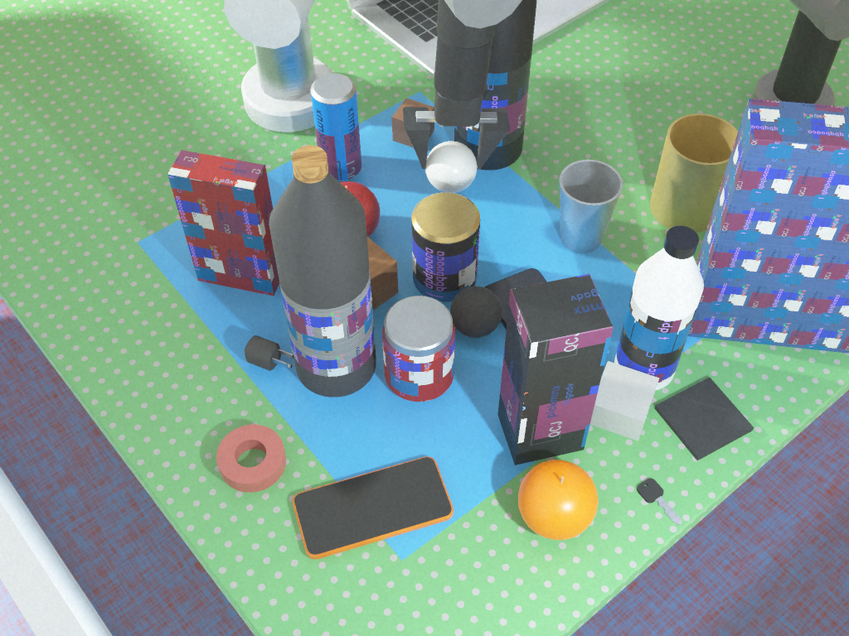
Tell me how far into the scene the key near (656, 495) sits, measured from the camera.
1.03 metres
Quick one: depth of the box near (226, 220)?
1.10 metres
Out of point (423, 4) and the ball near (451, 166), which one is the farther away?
Point (423, 4)
